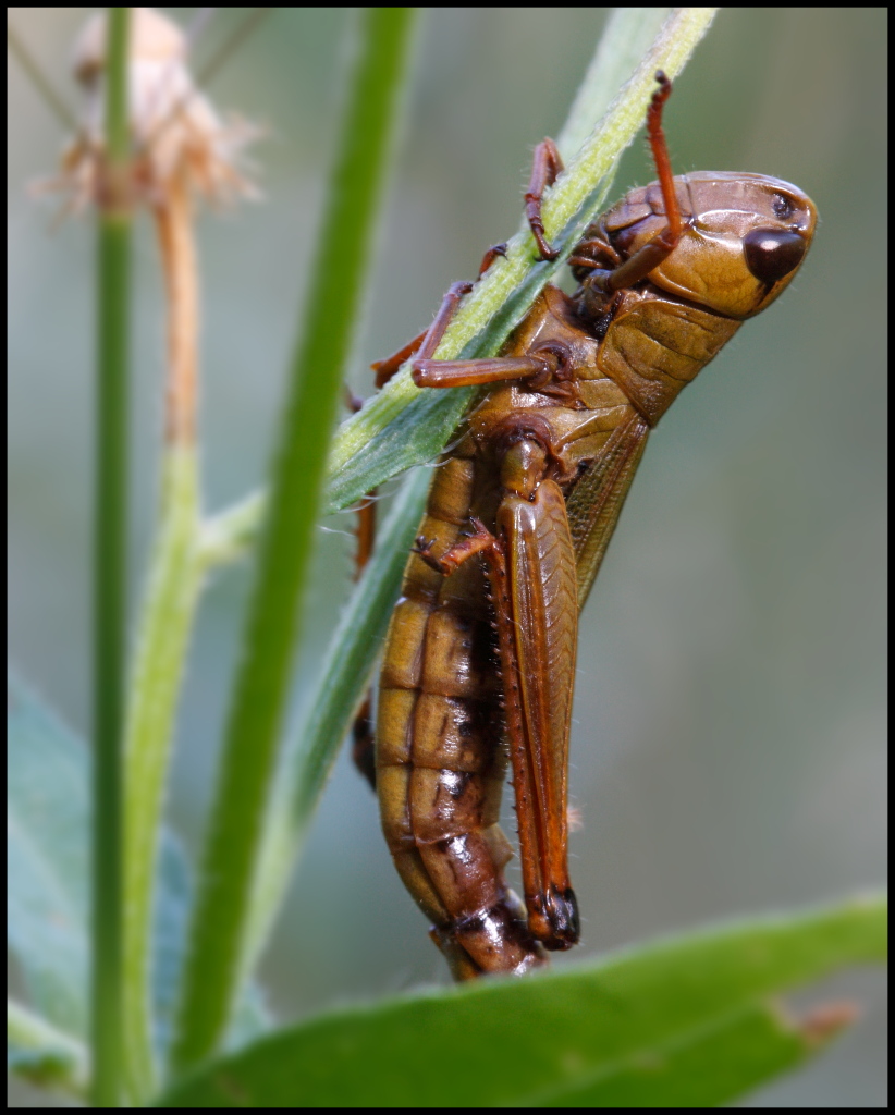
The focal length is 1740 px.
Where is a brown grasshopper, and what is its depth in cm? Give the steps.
Position in the image: (549, 536)
Edges: (441, 950), (669, 87)
Size in the image = √((669 - 441)² + (950 - 87)²) = 893 px
True size ≈ 2.9 cm
Depth = focal length · true size / size in the image = 1740 · 2.9 / 893 = 5.7 cm
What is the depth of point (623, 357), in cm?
5.8
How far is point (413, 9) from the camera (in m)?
0.03
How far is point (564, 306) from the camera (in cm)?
5.9
